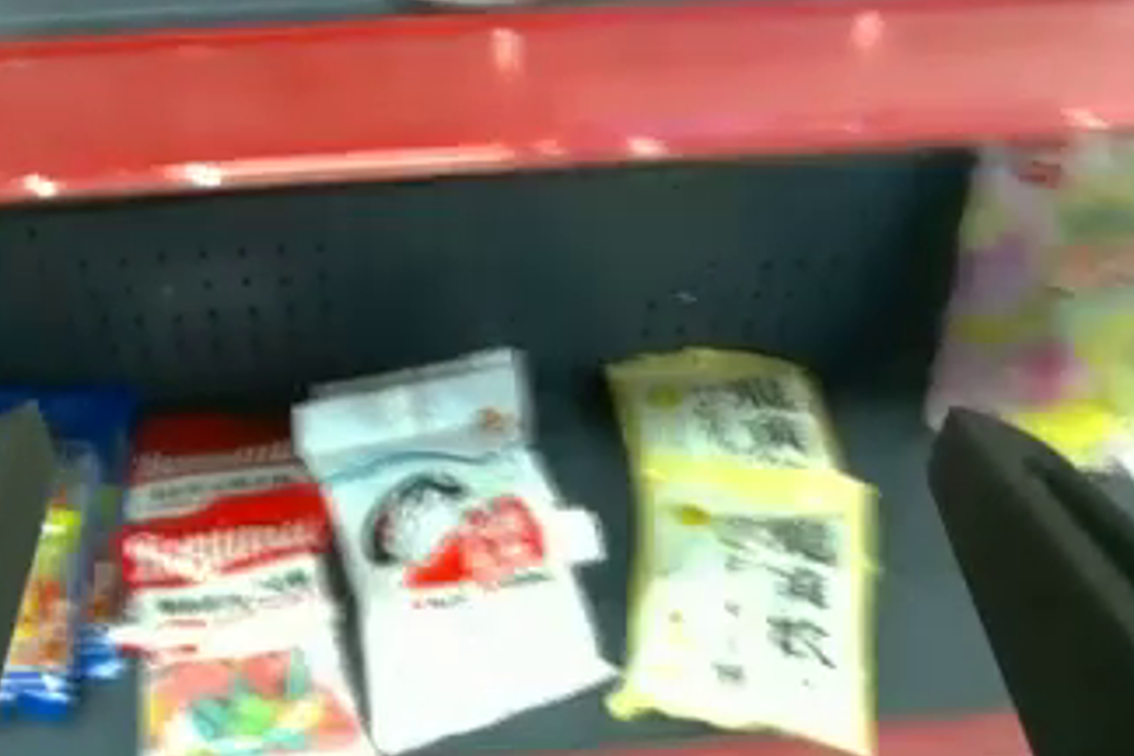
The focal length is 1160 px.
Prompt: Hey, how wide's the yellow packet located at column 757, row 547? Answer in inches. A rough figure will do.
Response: 5 inches.

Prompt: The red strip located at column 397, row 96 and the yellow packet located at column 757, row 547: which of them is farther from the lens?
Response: The yellow packet.

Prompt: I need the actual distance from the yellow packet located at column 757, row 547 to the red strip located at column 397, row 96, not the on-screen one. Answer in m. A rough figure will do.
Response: 0.45 meters.

